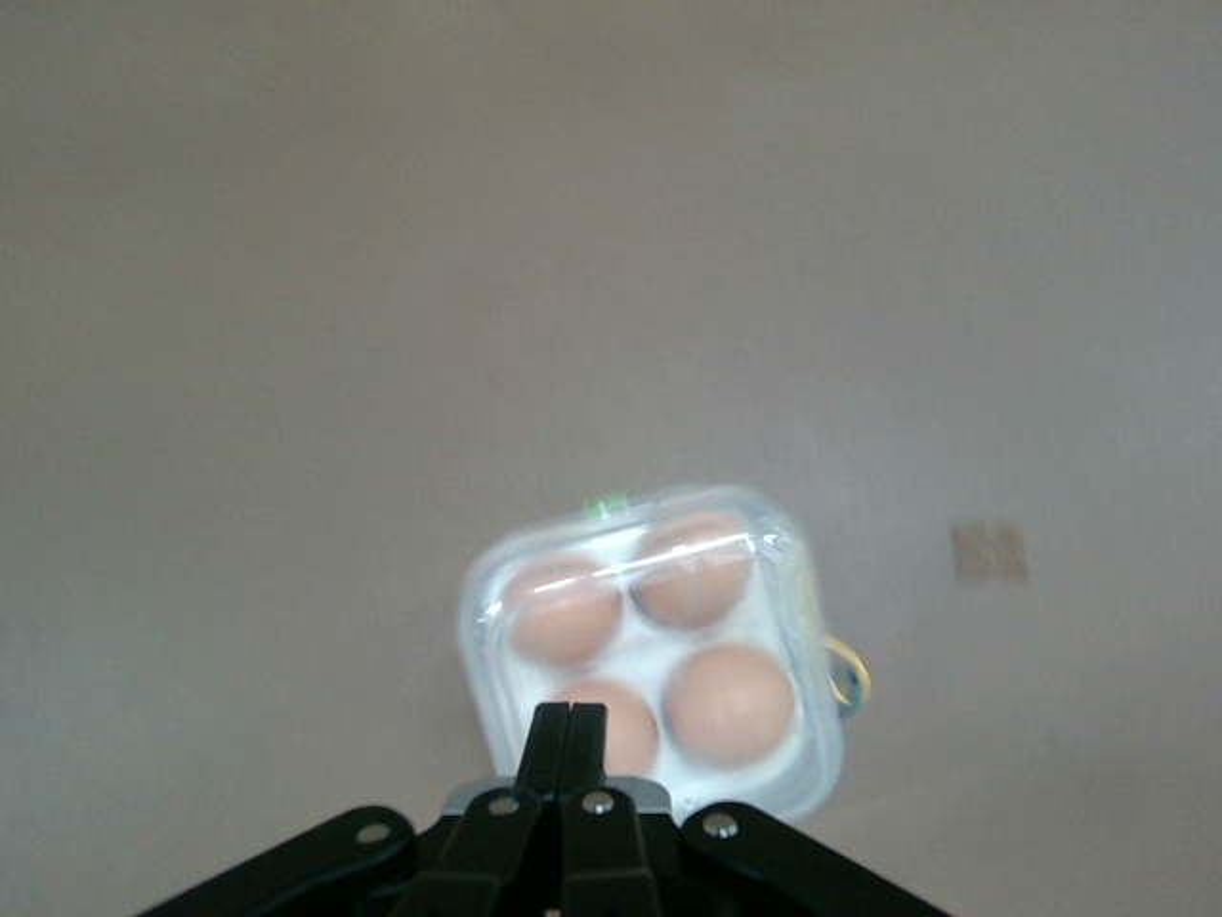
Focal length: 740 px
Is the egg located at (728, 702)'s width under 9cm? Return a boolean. True
